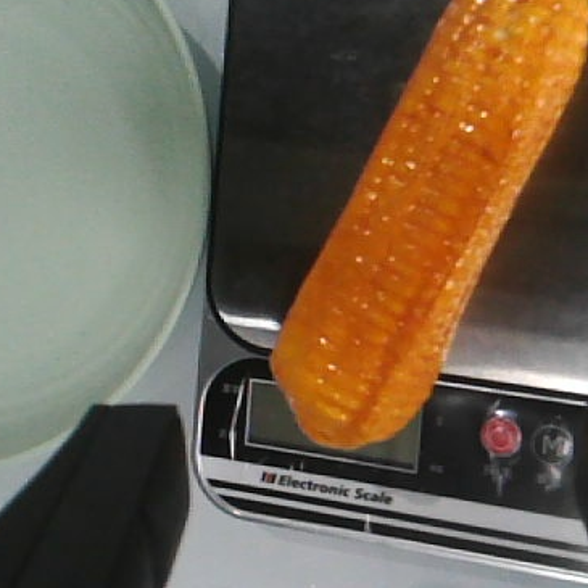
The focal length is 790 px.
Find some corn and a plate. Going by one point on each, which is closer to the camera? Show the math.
Corn: pixel (366, 335), depth ≈ 18.6 cm
Plate: pixel (31, 129), depth ≈ 27.6 cm
Compare the depths: 18.6 < 27.6
Closer to the camera: corn
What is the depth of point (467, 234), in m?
0.18
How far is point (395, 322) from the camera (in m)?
0.18
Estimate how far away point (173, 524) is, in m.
0.11
